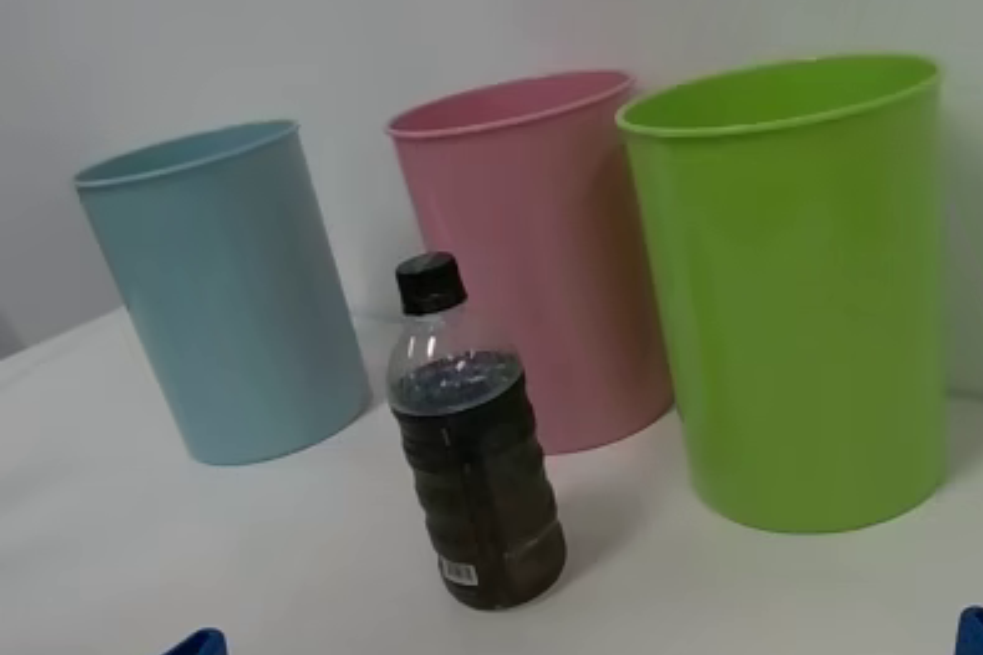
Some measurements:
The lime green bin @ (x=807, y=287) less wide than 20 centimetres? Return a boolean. True
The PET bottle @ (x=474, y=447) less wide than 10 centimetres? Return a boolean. True
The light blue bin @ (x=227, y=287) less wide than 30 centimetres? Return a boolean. True
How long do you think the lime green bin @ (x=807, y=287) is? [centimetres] 26.7 centimetres.
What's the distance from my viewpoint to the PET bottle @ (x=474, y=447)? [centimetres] 46.7 centimetres.
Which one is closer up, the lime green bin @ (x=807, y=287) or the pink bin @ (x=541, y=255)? The lime green bin.
